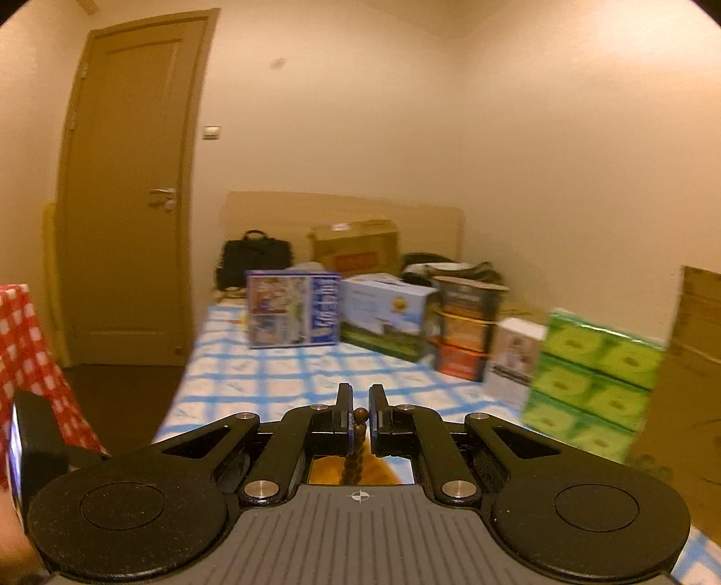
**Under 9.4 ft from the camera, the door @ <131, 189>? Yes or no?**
Yes.

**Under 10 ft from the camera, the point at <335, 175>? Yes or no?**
Yes.

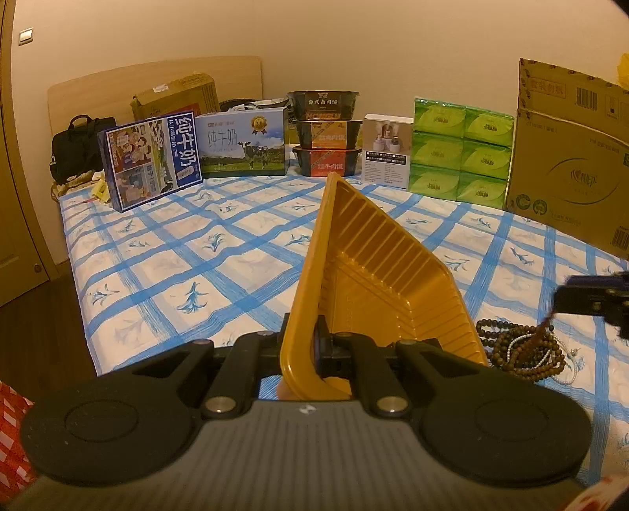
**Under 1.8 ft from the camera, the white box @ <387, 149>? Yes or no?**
No.

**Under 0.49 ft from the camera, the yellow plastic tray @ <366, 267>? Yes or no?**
No.

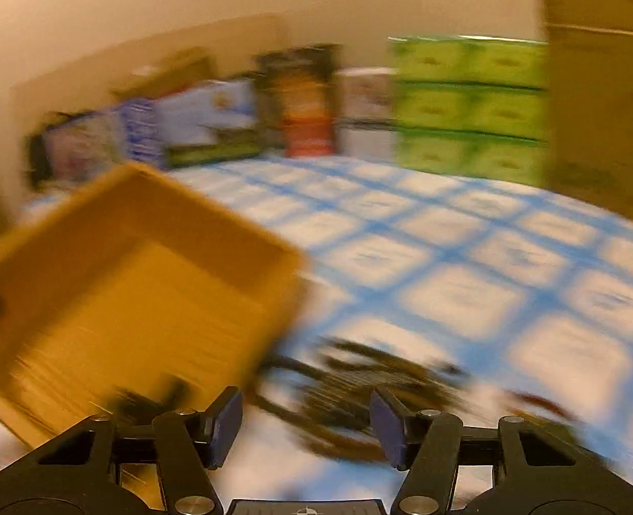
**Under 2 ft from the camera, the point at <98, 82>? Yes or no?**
No.

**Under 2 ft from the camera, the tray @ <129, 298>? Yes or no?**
Yes.

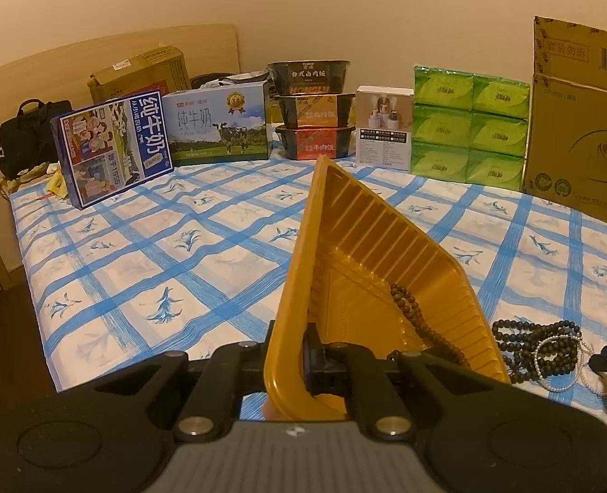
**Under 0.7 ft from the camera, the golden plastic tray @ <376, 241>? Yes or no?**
No.

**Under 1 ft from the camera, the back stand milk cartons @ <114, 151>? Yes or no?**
No.

